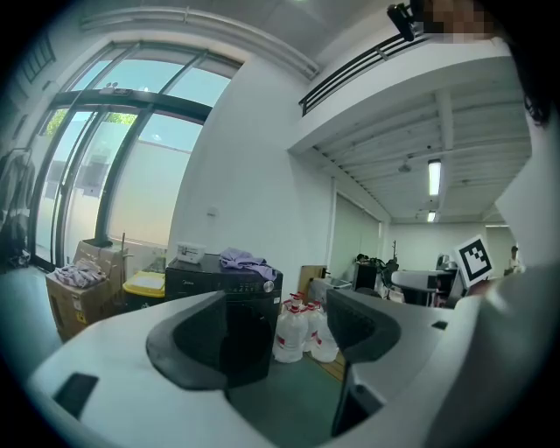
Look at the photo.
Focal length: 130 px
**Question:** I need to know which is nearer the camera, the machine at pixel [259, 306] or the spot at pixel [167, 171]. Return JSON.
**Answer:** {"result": "machine at pixel [259, 306]"}

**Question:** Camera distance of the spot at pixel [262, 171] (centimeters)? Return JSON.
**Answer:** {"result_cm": 161.8}

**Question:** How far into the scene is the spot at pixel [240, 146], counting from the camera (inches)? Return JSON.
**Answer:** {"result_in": 57.5}

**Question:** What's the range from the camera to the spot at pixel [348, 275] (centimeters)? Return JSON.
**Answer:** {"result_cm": 296.7}

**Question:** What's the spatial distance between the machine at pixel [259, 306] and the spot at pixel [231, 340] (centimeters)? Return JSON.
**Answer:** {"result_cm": 25.5}

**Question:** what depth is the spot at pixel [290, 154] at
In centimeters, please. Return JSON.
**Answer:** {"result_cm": 186.5}

